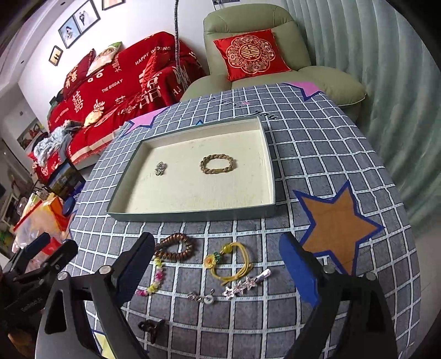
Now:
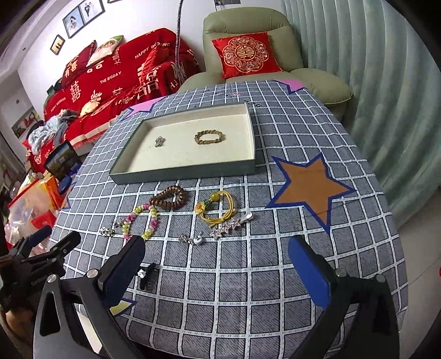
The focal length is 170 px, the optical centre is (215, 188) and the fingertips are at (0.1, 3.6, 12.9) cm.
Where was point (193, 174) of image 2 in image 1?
[200, 216]
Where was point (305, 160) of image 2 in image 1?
[331, 193]
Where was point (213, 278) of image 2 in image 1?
[226, 338]
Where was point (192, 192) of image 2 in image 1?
[200, 239]
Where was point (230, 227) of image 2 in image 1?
[246, 288]
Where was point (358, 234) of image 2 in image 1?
[382, 281]
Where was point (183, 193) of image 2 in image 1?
[190, 243]
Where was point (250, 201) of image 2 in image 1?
[268, 253]
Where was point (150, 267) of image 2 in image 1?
[160, 322]
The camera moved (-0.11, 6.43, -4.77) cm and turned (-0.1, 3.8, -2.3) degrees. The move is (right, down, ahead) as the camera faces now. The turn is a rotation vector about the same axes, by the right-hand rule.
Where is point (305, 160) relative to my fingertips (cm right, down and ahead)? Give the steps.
Same point in image 1: (331, 193)
Lens distortion: too large to triangulate
Depth by eye: about 27.3 cm
Right of the camera: about 16.1 cm
Down from the camera: about -5.1 cm
Offset = (right, down, depth) - fingertips = (16.1, -5.1, 27.3) - (0.1, 3.6, 12.9) = (16.0, -8.7, 14.4) cm
If I closed now, would that point be between the fingertips? no
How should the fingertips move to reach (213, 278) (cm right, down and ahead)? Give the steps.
Same point in image 1: (226, 338)
Lens distortion: too large to triangulate
Depth by eye: about 19.0 cm
Right of the camera: about -0.3 cm
Down from the camera: about 11.1 cm
Offset = (right, down, depth) - fingertips = (-0.3, 11.1, 19.0) - (0.1, 3.6, 12.9) = (-0.4, 7.5, 6.1) cm
If I closed now, would that point be between the fingertips? no
